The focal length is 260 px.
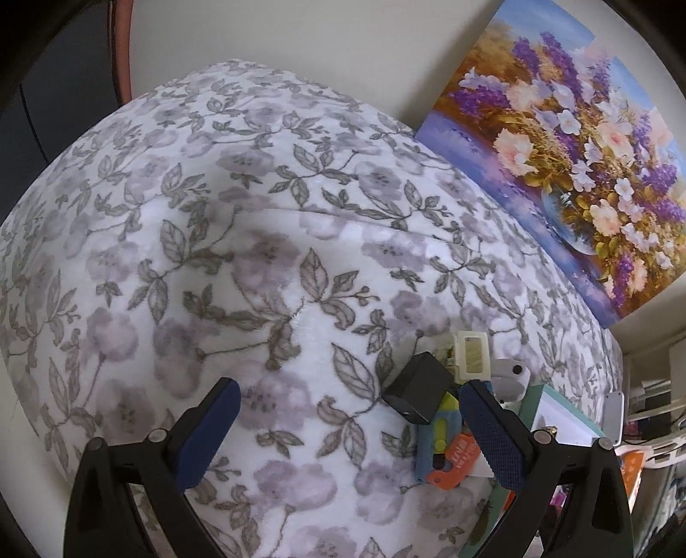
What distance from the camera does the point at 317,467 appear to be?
0.588 ft

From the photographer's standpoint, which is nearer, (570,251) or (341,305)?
(341,305)

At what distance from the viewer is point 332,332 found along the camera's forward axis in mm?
224

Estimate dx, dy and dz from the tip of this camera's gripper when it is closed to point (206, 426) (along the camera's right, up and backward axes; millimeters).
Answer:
(-49, -9, 55)

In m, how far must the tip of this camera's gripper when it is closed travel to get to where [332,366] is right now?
0.085

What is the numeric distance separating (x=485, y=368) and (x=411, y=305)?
0.096 meters

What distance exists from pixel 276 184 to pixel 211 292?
0.140 meters

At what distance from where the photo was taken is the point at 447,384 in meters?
0.209

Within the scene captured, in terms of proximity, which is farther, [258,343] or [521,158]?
[521,158]

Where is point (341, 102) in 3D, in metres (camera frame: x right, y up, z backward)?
(-0.011, 0.353, -0.369)

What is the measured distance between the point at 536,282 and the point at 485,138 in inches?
9.54

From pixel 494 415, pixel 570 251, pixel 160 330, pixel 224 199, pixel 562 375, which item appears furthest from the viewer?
pixel 570 251

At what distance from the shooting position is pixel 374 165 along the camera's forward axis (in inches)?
12.54

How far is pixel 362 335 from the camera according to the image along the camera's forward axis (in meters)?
0.231

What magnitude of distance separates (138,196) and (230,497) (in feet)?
1.027

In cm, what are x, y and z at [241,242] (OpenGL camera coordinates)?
(-9.9, 5.6, -22.7)

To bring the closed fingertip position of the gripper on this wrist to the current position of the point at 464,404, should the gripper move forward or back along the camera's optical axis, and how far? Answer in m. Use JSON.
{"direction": "back", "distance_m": 0.029}

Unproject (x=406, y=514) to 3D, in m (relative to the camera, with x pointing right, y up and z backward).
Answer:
(0.054, -0.194, -0.179)

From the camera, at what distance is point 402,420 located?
21.2 cm

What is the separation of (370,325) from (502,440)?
172 millimetres

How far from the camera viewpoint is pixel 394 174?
32.3 cm

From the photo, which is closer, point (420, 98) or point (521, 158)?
point (521, 158)

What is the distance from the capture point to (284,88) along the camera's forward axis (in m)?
0.351

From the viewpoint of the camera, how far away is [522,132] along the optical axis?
27.7 cm

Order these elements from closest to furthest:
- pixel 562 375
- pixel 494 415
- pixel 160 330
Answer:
pixel 494 415 → pixel 160 330 → pixel 562 375

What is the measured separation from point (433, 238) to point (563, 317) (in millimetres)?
288

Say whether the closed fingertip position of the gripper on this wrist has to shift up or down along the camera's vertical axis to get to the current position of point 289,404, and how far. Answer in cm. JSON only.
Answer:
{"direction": "down", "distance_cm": 4.6}
